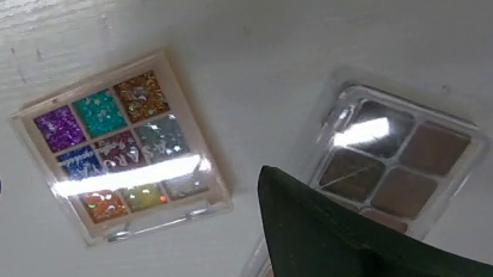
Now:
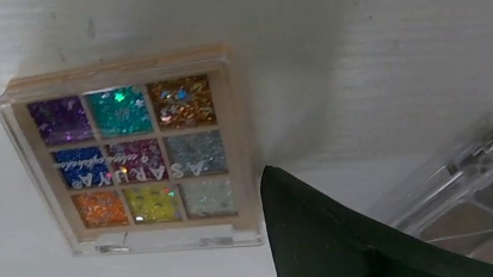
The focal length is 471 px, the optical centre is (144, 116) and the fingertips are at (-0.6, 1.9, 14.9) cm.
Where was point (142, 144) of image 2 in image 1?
[120, 136]
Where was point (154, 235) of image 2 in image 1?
[148, 221]
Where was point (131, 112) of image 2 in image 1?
[108, 112]
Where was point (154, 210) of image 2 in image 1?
[143, 197]
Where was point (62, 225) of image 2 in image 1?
[75, 220]
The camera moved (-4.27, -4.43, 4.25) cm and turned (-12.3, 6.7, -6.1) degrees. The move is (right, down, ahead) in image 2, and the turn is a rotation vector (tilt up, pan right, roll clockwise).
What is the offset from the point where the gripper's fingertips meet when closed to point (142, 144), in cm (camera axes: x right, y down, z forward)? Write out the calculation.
Same point in image 1: (120, 136)
Lens distortion: small
Without the rotation = (120, 136) rotated by (12.3, -6.7, 6.1) degrees = (67, 28)
Parallax in y = 28 − 144 = -116 px
Pixels from centre = 28 − 116 = -88 px
Depth = (focal length × move down − pixels from centre × move ahead) ÷ parallax = (471 × (-4.43) − (-88) × 4.25) ÷ (-116) = (-2086.53 − (-374)) ÷ (-116) = -1712.53 ÷ (-116) = 14.8 cm
Right of the camera = (x − centre x) × depth ÷ focal length = (142 − 144) × 14.8 ÷ 471 = -0.1 cm
Down from the camera = (y − centre y) × depth ÷ focal length = (144 − 116) × 14.8 ÷ 471 = 0.9 cm
Offset = (right, down, depth) − fingertips = (-0.1, 0.9, 14.8) − (-0.6, 1.9, 14.9) = (0.5, -1.0, -0.1) cm
Between the fingers? maybe
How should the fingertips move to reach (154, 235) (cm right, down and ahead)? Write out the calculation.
Same point in image 1: (148, 221)
Lens distortion: small
Without the rotation = (148, 221) rotated by (12.3, -6.7, 6.1) degrees = (87, 116)
Parallax in y = 116 − 235 = -119 px
Pixels from centre = 116 − 116 = 0 px
Depth = (focal length × move down − pixels from centre × move ahead) ÷ parallax = (471 × (-4.43) − 0 × 4.25) ÷ (-119) = (-2086.53 − 0) ÷ (-119) = -2086.53 ÷ (-119) = 17.5 cm
Right of the camera = (x − centre x) × depth ÷ focal length = (154 − 144) × 17.5 ÷ 471 = 0.4 cm
Down from the camera = (y − centre y) × depth ÷ focal length = (235 − 116) × 17.5 ÷ 471 = 4.4 cm
Offset = (right, down, depth) − fingertips = (0.4, 4.4, 17.5) − (-0.6, 1.9, 14.9) = (1.0, 2.5, 2.6) cm
Between the fingers? no
